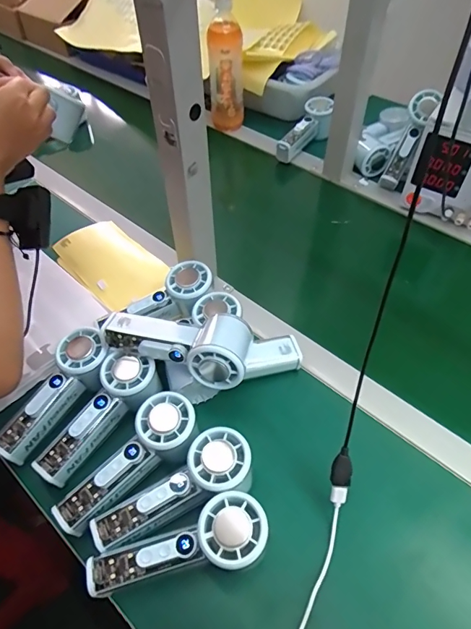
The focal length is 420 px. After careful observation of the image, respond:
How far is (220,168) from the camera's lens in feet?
3.214

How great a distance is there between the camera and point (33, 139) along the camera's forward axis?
1.504 feet

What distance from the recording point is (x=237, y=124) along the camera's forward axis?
87.9 centimetres

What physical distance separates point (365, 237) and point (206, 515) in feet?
1.974

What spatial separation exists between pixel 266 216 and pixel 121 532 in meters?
0.855

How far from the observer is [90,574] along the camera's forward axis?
1.150ft

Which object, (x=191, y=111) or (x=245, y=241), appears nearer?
(x=191, y=111)

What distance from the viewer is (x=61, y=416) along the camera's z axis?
45.7cm

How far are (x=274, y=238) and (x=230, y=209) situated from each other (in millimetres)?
145

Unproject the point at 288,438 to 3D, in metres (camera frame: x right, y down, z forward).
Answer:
(0.059, 0.138, 0.474)

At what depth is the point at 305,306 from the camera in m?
1.001

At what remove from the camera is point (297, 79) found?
86.8 cm

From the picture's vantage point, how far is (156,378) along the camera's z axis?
0.441 m

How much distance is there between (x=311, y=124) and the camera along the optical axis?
79.7 centimetres

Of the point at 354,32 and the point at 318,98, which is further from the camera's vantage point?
the point at 318,98

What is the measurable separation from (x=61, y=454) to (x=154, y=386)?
0.366 feet

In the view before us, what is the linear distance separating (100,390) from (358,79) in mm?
564

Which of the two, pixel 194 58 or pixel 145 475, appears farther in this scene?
pixel 145 475

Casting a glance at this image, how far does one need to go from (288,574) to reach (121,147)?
3.147 feet

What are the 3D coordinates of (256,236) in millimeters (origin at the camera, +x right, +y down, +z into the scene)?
(54, -204, 1117)

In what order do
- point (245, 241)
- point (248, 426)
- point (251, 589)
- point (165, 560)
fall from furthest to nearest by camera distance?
point (245, 241)
point (248, 426)
point (251, 589)
point (165, 560)

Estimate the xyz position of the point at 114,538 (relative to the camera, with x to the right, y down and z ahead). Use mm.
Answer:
(-105, 194, 368)

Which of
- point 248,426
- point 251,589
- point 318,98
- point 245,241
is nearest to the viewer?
point 251,589
